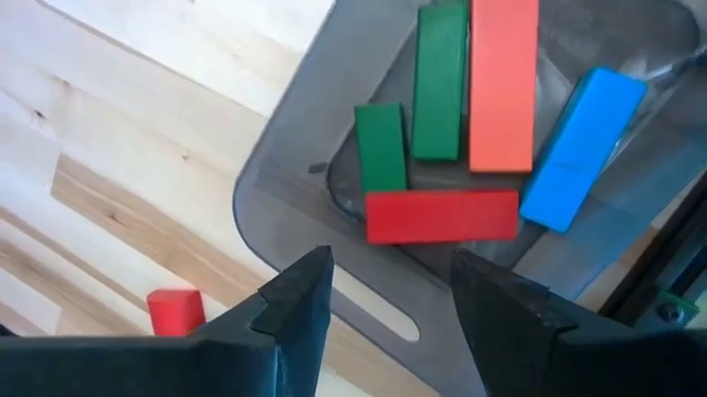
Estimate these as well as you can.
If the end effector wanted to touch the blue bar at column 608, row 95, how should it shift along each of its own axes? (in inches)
4 in right / 2 in up / 3 in forward
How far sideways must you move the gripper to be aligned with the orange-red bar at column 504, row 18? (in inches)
2 in right
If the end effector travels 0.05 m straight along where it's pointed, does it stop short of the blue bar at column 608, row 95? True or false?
true
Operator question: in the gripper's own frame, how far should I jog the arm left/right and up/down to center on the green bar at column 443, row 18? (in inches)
1 in right / 3 in up
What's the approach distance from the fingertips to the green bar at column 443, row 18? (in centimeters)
about 9 cm
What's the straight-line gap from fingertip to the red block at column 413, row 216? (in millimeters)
about 71 mm
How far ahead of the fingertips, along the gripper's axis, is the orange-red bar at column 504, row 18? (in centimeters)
about 9 cm
